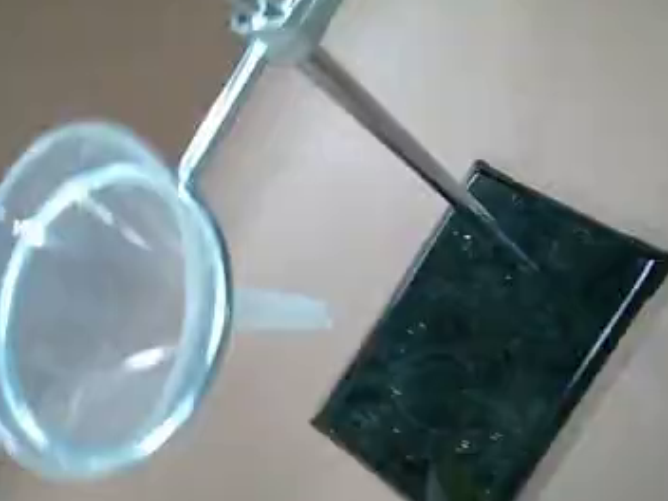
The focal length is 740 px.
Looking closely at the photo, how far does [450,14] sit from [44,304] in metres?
0.413

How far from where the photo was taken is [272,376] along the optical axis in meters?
0.533

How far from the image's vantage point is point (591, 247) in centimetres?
45.3

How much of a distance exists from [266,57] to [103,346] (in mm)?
94

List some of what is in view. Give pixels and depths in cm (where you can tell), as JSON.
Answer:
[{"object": "clamp", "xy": [298, 8], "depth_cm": 18.6}, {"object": "thin metal rod", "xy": [388, 129], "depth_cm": 25.5}, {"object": "glass funnel", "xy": [92, 304]}]

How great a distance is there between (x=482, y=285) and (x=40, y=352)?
0.320 meters

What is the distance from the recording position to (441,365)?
0.473m

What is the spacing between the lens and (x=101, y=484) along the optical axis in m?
0.575

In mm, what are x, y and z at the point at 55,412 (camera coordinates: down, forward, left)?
(44, 195, 76)

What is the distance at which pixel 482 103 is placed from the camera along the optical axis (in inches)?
20.20

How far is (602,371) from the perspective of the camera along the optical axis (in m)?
0.444

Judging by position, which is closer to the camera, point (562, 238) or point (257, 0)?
point (257, 0)

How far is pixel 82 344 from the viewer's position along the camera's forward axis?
20.9 cm

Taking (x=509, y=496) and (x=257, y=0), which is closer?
(x=257, y=0)

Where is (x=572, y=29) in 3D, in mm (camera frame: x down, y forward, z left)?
(-146, 498, -155)

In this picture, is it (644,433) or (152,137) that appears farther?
(152,137)

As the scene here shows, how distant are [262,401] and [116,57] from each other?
361 mm

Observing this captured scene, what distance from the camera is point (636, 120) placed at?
18.42 inches
